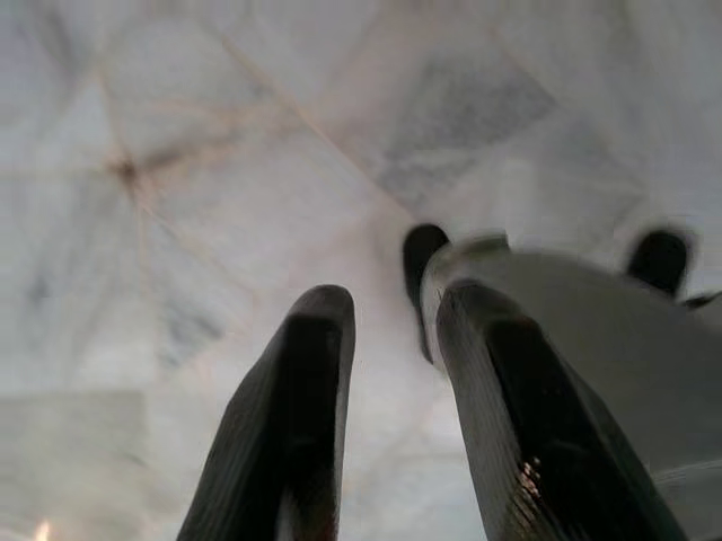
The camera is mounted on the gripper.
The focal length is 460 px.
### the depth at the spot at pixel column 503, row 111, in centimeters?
approximately 62.0 cm

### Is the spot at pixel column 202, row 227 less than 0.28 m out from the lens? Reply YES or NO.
NO

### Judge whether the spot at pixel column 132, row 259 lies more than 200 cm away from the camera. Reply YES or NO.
NO

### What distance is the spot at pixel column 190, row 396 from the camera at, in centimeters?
approximately 67.0 cm

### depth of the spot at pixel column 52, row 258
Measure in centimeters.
approximately 65.9 cm

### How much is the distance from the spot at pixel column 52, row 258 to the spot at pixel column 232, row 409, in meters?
approximately 0.734 m

